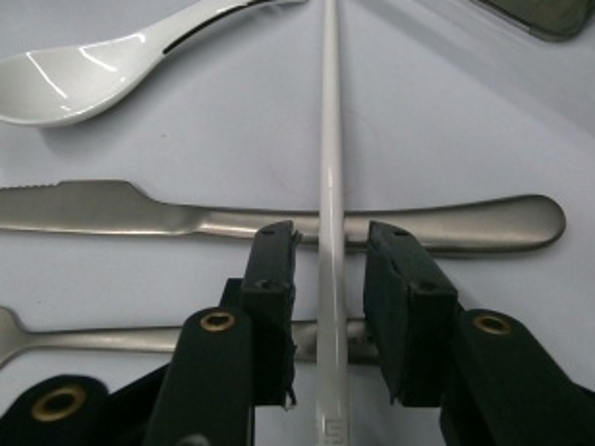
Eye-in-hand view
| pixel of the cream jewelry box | No cream jewelry box in this image. |
| point [296, 277] distance to camera | 12.4 centimetres. |
| distance camera to point [584, 319] | 11.3 centimetres. |
| long white plastic chopstick (x, y) | [329, 138] |
